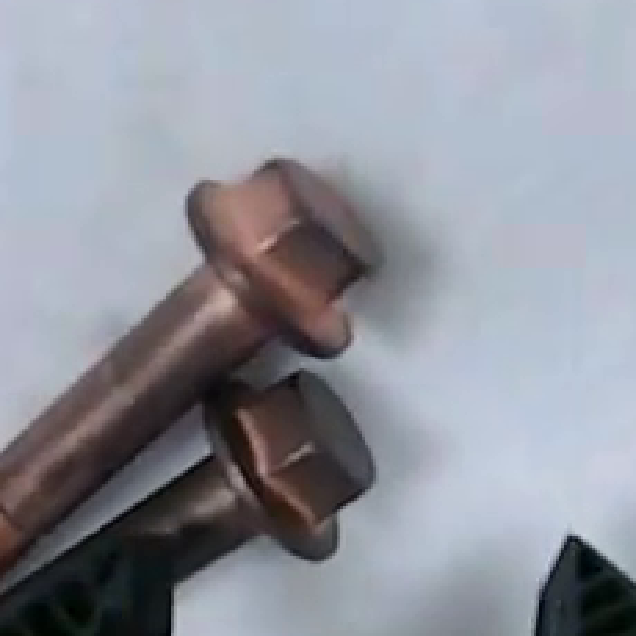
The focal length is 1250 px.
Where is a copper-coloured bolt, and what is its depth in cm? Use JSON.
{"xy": [291, 463], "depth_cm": 12.0}
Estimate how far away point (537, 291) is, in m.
0.127
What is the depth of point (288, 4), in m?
0.114
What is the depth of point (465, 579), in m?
0.142
